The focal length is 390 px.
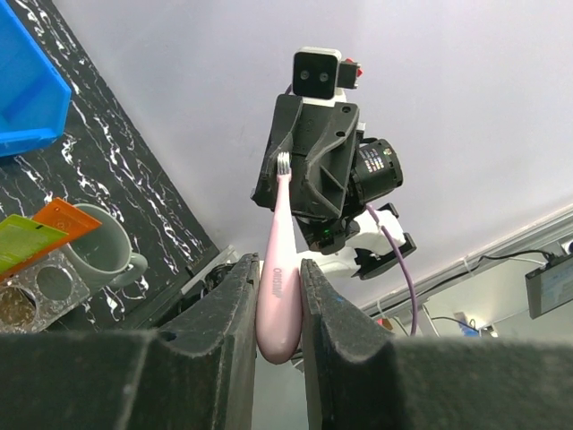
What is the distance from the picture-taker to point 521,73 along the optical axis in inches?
28.56

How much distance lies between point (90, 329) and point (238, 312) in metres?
0.495

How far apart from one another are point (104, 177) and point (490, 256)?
0.758m

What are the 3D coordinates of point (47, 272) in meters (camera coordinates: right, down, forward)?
(-0.230, 0.055, 0.366)

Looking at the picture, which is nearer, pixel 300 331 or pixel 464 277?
pixel 300 331

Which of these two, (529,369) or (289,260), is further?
(289,260)

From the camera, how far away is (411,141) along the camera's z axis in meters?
0.788

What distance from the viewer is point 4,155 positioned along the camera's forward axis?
1.715 feet

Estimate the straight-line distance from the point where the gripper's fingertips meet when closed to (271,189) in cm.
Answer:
13.3

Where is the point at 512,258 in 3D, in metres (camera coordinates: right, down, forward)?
(0.439, 0.084, 0.748)

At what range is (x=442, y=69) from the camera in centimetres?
75.0

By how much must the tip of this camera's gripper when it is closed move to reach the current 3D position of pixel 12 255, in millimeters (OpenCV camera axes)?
(-220, 14, 161)

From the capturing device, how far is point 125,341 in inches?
1.31

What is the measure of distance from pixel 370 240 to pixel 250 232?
404 mm

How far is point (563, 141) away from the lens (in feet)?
2.419

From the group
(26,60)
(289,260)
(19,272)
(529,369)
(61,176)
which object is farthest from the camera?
(61,176)

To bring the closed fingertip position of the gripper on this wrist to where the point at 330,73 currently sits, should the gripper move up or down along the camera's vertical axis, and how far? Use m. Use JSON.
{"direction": "up", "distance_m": 0.149}

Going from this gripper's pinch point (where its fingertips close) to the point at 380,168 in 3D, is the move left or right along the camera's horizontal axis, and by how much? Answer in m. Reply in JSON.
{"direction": "right", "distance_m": 0.101}

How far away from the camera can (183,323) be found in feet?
0.271

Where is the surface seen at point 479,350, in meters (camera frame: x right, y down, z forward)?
(0.017, 0.012, 0.033)

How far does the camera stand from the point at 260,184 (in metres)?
0.289

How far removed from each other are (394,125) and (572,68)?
1.079 feet

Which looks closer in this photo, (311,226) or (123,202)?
(311,226)

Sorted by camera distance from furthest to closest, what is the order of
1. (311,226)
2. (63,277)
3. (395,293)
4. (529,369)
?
(395,293), (311,226), (63,277), (529,369)

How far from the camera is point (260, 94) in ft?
2.742

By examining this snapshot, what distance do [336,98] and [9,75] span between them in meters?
0.467

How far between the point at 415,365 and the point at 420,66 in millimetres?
823
